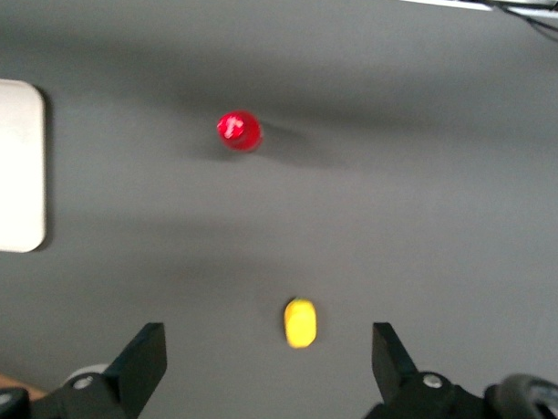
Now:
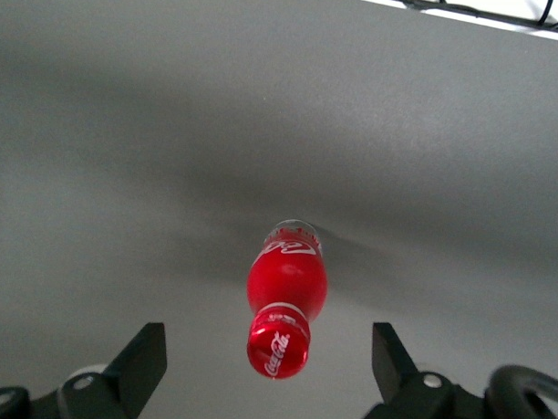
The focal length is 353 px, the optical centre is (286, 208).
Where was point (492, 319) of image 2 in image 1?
[369, 165]
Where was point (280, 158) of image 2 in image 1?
[232, 81]
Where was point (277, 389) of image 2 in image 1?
[248, 226]
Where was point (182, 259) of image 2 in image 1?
[181, 150]
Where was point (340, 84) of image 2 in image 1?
[262, 34]
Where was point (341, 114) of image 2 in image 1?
[264, 52]
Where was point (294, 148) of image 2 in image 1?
[239, 74]
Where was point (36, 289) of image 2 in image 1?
[91, 181]
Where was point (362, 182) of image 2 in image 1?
[282, 90]
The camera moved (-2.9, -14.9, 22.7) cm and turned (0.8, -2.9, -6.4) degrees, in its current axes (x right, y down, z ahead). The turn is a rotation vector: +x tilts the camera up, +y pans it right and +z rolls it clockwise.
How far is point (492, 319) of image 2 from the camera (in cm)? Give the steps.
Same point in image 1: (369, 165)
Lens distortion: small
Corrected for the turn = (369, 165) rotated by (-0.8, 2.9, 6.4) degrees = (392, 180)
Disparity in y = 180 - 319 = -139 px
Pixels from centre = 180 - 208 = -28 px
Depth = (focal length × move down - pixels from centre × move ahead) / disparity = (353 × (-14.9) - (-28) × 22.7) / (-139) = (-5259.7 - (-635.6)) / (-139) = -4624.1 / (-139) = 33.3 cm
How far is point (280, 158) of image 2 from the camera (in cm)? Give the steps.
Same point in image 1: (232, 81)
Lens distortion: small
Corrected for the turn = (232, 81) rotated by (-0.8, 2.9, 6.4) degrees = (264, 83)
Disparity in y = 83 - 158 = -75 px
Pixels from centre = 83 - 208 = -125 px
Depth = (focal length × move down - pixels from centre × move ahead) / disparity = (353 × (-14.9) - (-125) × 22.7) / (-75) = (-5259.7 - (-2837.5)) / (-75) = -2422.2 / (-75) = 32.3 cm
